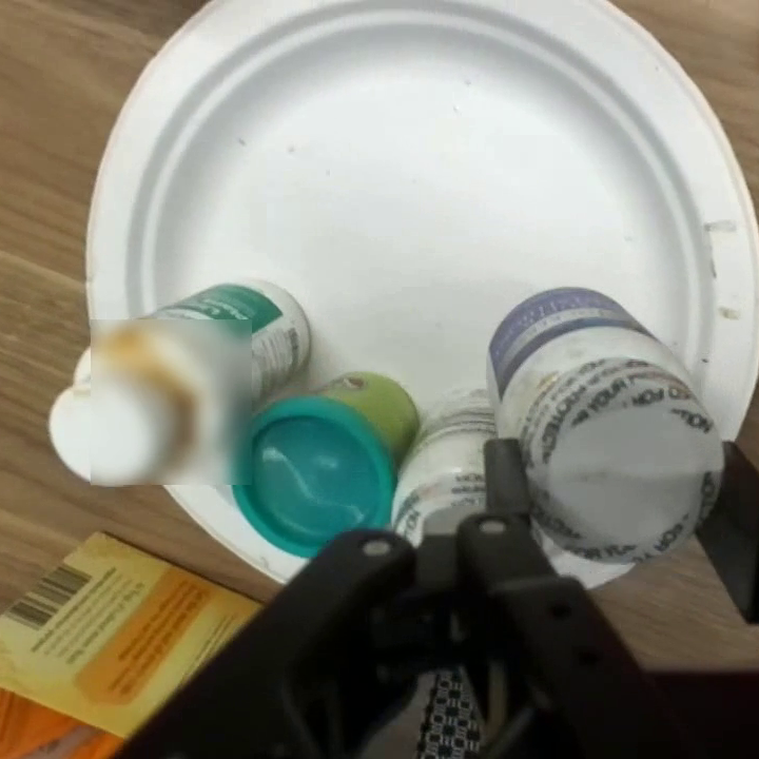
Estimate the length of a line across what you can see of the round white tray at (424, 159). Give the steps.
Physical span ≈ 20.5 cm
Edge pixels: (102, 163), (755, 228)
Span in the image = √((755 - 102)² + (228 - 163)²) = 656 px
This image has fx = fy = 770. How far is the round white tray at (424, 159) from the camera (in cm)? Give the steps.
Depth = focal length · physical span / span in the image = 770 · 20.5 / 656 = 24.1 cm
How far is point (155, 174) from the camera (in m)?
0.249
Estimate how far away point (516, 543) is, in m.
0.121
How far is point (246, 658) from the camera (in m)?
0.094
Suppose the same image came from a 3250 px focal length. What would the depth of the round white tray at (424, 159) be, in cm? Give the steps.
Depth = focal length · physical span / span in the image = 3250 · 20.5 / 656 = 101.6 cm
